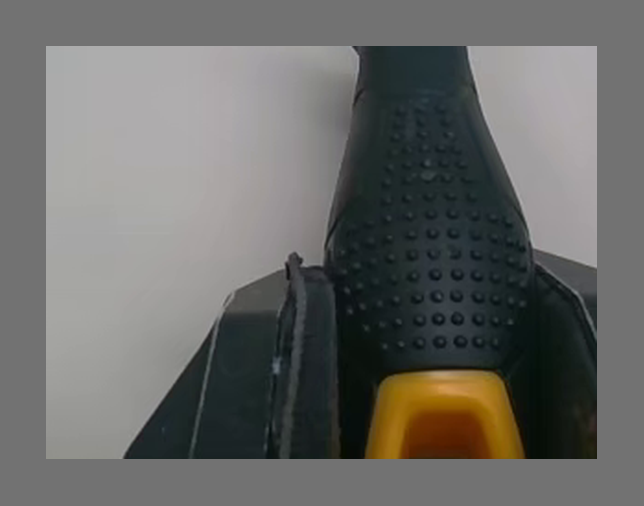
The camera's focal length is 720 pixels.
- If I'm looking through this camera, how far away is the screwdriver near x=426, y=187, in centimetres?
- 8.3 cm
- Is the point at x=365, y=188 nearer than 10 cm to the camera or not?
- yes
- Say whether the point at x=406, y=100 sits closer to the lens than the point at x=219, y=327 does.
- no
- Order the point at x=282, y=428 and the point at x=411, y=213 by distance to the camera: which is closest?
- the point at x=282, y=428
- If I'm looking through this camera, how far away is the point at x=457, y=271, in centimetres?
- 7.8 cm
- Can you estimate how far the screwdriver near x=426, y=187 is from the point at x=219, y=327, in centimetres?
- 2.9 cm
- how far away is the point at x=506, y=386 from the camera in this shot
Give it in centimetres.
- 7.5 cm
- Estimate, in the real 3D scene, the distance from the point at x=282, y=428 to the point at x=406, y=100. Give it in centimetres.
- 4.8 cm
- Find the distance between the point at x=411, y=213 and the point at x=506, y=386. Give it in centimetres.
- 2.2 cm
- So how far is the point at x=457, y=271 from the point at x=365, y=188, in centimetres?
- 1.6 cm
